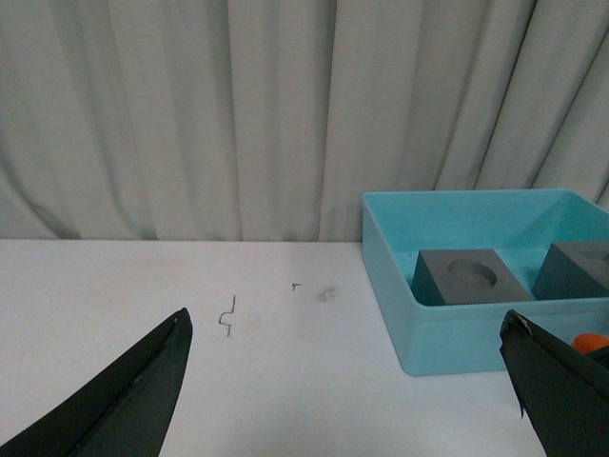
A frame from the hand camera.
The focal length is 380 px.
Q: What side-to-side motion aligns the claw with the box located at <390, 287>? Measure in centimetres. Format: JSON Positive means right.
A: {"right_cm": 8.6}
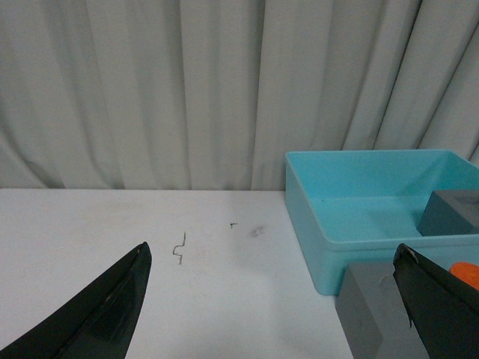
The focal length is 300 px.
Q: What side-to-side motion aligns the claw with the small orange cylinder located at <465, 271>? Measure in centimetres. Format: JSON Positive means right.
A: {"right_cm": 24.0}
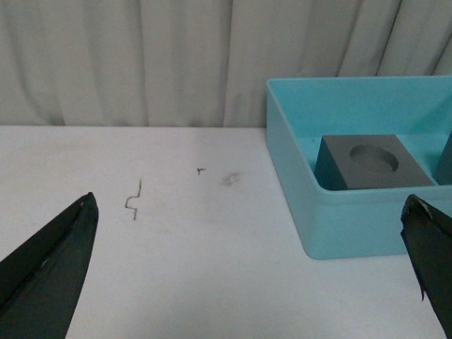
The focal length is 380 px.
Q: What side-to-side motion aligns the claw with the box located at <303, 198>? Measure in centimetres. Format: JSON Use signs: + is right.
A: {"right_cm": 8.9}
